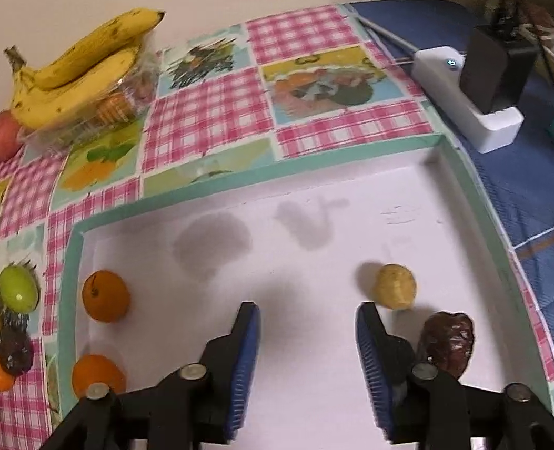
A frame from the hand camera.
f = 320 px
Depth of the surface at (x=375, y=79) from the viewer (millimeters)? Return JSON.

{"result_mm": 268}

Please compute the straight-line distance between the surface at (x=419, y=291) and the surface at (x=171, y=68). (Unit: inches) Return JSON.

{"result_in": 14.8}

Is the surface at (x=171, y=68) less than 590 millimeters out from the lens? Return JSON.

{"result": true}

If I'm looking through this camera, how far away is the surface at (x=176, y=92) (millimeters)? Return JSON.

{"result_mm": 332}

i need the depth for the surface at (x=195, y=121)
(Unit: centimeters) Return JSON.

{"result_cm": 28.4}

